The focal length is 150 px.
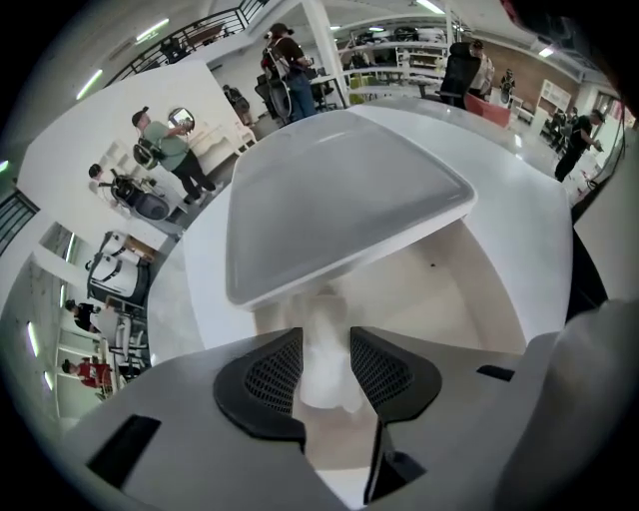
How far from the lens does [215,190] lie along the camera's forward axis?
6.341 ft

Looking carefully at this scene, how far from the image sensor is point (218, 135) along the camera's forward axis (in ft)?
6.051

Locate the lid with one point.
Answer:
[338,201]

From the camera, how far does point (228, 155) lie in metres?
2.371
